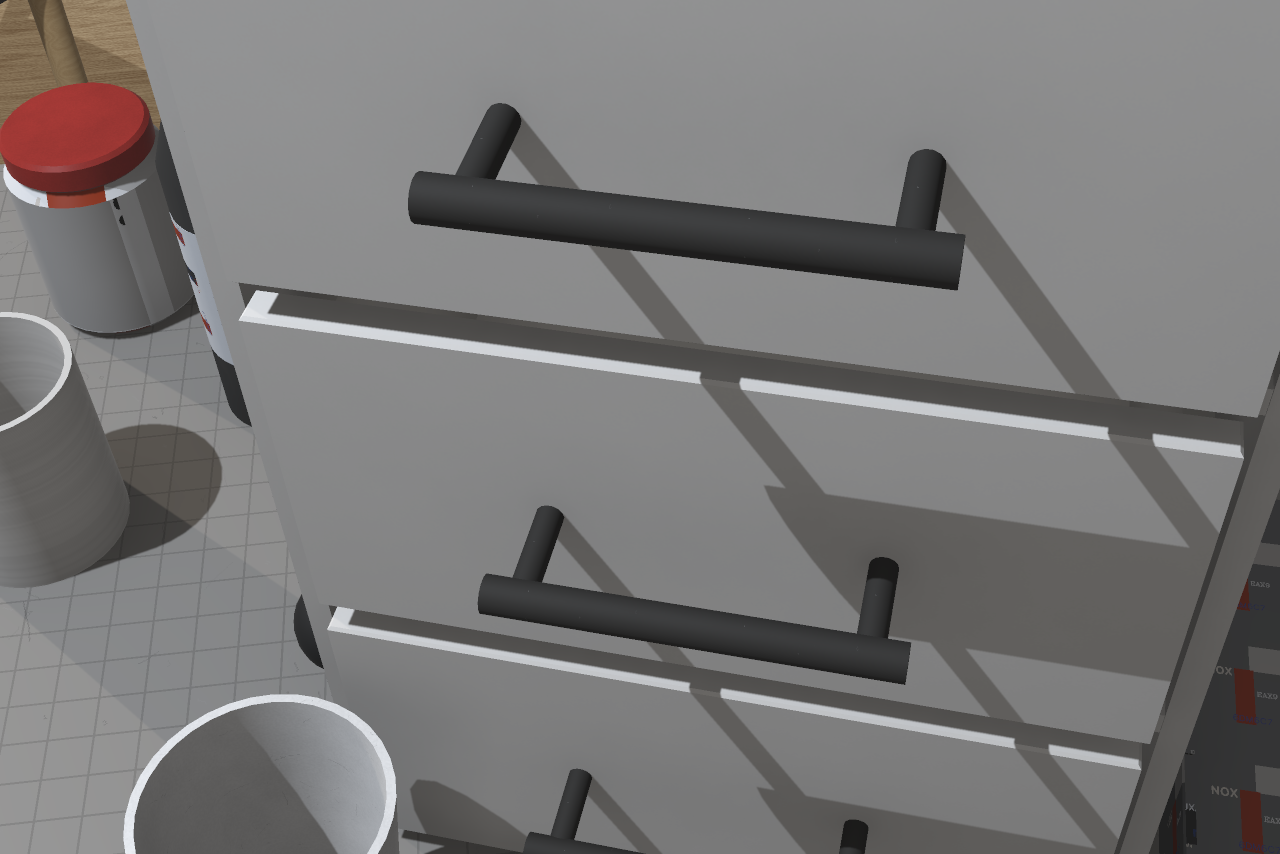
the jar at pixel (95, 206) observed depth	76 cm
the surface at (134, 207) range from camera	77 cm
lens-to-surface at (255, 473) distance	75 cm
